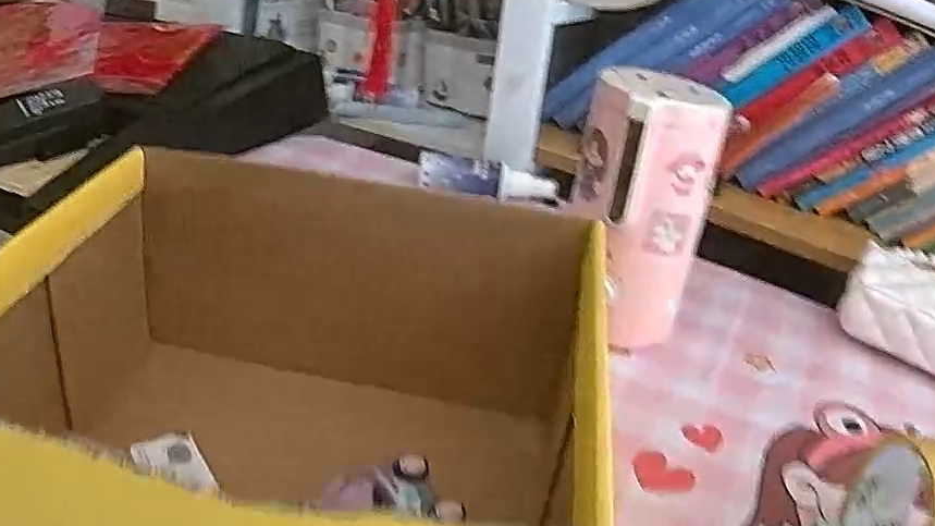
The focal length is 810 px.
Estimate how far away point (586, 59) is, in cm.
72.1
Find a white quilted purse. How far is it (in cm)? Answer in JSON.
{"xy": [919, 309], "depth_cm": 51.1}
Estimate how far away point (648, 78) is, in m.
0.462
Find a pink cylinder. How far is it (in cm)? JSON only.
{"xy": [653, 206], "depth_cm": 45.4}
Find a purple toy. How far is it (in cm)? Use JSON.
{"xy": [388, 484], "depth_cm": 31.9}
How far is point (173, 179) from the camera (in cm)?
39.1
